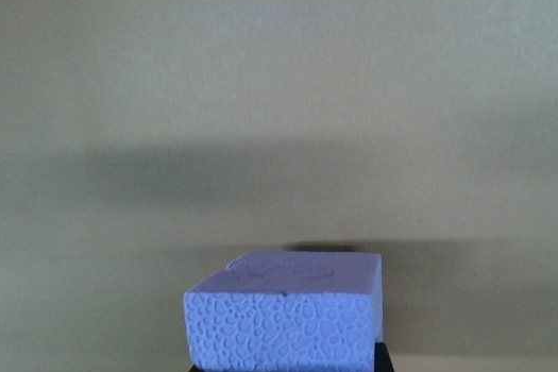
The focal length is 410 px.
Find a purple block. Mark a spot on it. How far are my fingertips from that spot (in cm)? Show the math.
Where the fingertips would meet: at (296, 359), depth ≈ 16.4 cm
Purple block: at (284, 325), depth ≈ 12.3 cm
Ahead = object depth - fingertip depth = 12.3 - 16.4 = -4.1 cm
Right of the fingertips ≈ -0.1 cm
Down from the fingertips ≈ -2.5 cm
Distance = √(ahead² + right² + down²) = √((-4.1)² + (-0.1)² + (-2.5)²) = 4.8 cm
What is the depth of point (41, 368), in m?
0.253
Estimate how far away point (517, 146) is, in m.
0.172
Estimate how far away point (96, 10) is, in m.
0.185
